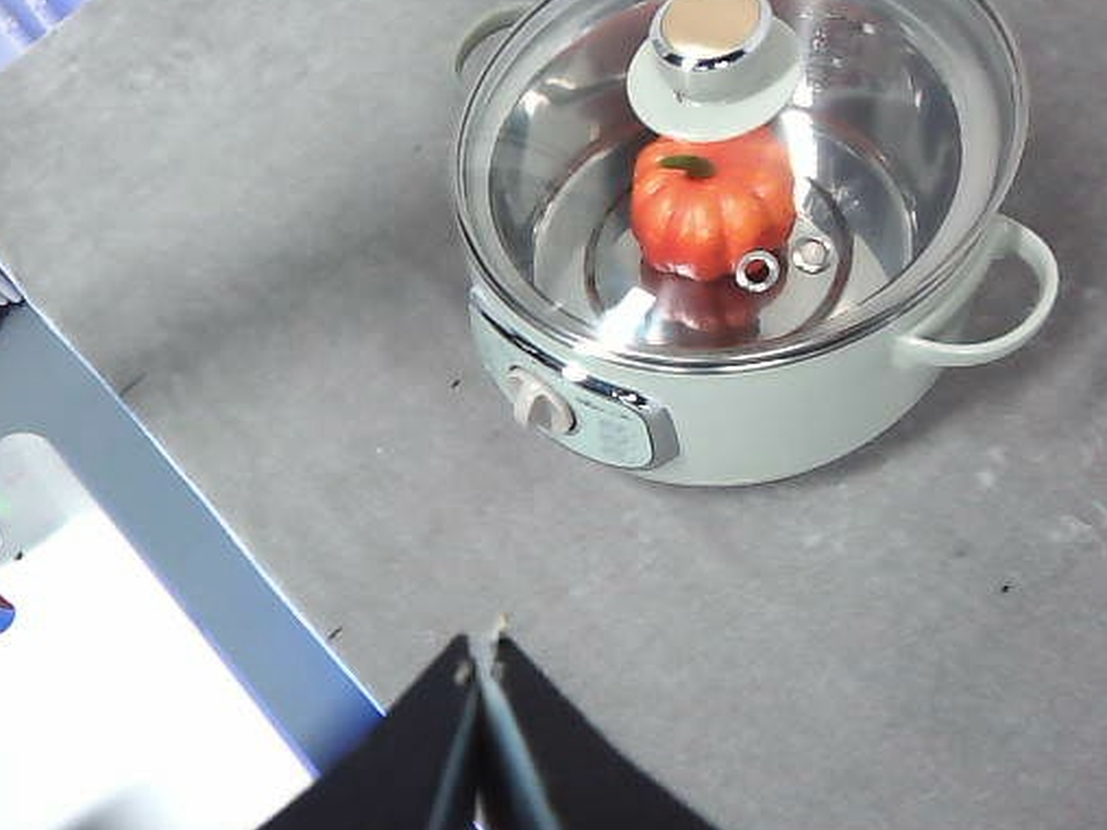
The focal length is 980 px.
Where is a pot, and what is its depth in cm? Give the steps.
Location: (748, 417)
Edges: (466, 249), (1018, 170)
Size in the image = √((1018 - 466)² + (249 - 170)²) = 558 px
Physical size ≈ 22.4 cm
Distance from the camera = focal length × physical size / size in the image = 980 × 22.4 / 558 = 39.3 cm
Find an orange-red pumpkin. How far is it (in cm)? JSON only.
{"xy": [715, 199], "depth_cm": 45.9}
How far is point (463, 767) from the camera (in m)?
0.106
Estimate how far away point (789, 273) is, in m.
0.507
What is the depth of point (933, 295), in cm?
38.7
